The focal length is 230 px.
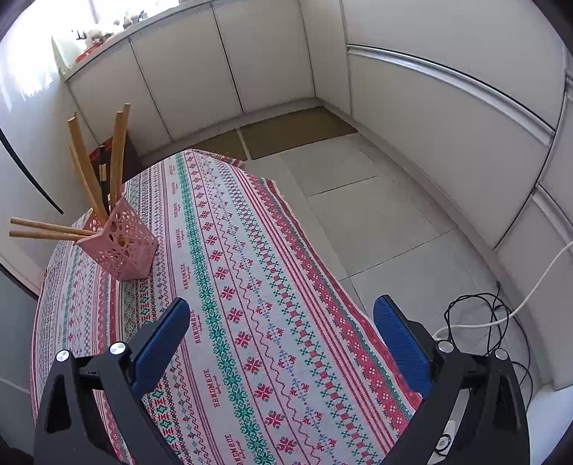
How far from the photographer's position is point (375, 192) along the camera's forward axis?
682 millimetres

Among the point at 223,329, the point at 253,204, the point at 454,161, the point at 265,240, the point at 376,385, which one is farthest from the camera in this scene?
the point at 454,161

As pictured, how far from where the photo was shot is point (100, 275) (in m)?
0.301

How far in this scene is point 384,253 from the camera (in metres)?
0.542

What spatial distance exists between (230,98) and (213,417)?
1.223 metres

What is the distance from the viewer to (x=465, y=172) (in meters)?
0.409

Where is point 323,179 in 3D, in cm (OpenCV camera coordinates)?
(12.4, -18.0, 75.8)

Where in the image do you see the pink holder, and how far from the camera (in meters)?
(121, 246), 0.234 meters

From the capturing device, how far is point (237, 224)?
0.311 m

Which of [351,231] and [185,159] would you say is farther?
[351,231]

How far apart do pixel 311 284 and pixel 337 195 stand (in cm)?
50.7

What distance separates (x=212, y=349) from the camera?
206 millimetres

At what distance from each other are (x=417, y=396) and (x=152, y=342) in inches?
8.81

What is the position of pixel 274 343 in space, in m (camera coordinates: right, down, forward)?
(-0.011, 0.107, 0.202)

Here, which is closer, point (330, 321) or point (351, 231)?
point (330, 321)

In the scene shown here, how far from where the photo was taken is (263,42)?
0.814m

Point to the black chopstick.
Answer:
[22,165]

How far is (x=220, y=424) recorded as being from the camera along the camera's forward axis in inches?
6.02

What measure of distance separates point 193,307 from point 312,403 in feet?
0.549
